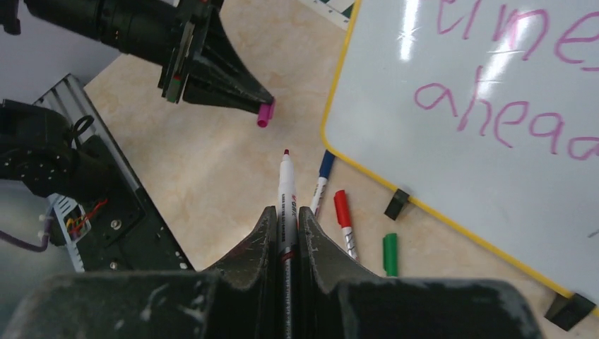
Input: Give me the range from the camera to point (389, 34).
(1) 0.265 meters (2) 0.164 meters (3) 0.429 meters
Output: (1) 0.265 meters
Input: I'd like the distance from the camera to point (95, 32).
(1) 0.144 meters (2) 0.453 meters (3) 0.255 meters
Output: (3) 0.255 meters
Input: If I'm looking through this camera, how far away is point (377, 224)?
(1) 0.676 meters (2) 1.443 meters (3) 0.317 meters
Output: (3) 0.317 meters
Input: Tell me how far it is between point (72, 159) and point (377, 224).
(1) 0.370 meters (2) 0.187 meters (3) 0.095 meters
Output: (1) 0.370 meters
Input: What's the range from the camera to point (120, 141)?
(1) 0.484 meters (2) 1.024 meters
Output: (1) 0.484 meters
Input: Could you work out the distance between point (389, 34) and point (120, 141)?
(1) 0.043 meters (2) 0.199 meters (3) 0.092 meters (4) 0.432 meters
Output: (4) 0.432 meters
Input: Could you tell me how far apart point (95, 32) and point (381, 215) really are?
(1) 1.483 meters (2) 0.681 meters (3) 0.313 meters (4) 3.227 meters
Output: (3) 0.313 meters
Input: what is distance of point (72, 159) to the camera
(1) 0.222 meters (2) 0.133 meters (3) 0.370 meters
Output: (3) 0.370 meters
